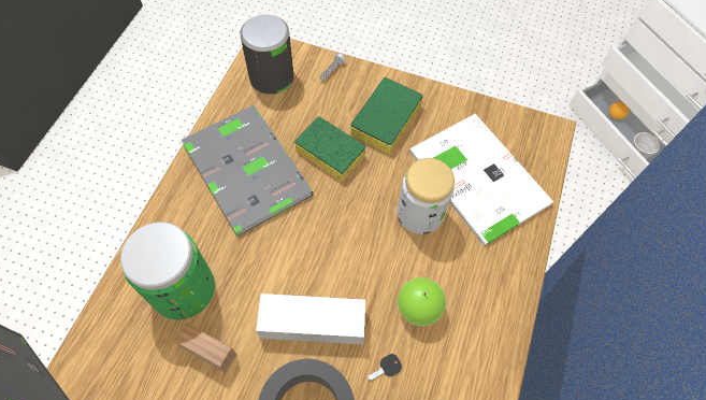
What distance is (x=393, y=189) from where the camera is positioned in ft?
2.734

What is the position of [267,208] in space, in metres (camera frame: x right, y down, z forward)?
(-0.124, 0.011, 0.799)

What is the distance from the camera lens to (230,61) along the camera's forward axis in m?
2.052

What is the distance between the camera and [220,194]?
0.807 m

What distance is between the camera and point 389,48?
2098 millimetres

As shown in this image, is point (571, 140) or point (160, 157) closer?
point (571, 140)

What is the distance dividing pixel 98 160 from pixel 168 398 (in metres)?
1.364

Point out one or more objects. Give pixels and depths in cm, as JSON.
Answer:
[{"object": "can", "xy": [268, 54], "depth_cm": 82.1}, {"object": "sponge", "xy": [386, 114], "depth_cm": 86.0}]

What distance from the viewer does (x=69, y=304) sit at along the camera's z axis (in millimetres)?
1619

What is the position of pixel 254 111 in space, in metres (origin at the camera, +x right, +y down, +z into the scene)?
(-0.157, -0.141, 0.876)

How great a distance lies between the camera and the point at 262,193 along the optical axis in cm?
81.0

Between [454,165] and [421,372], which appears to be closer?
[421,372]

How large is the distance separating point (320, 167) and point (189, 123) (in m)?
1.216

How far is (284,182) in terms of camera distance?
0.819 meters

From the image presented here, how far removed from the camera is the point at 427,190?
70.9 centimetres

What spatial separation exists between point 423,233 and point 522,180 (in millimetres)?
177

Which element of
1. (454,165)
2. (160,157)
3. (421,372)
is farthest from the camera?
(160,157)

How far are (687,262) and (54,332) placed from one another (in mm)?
1574
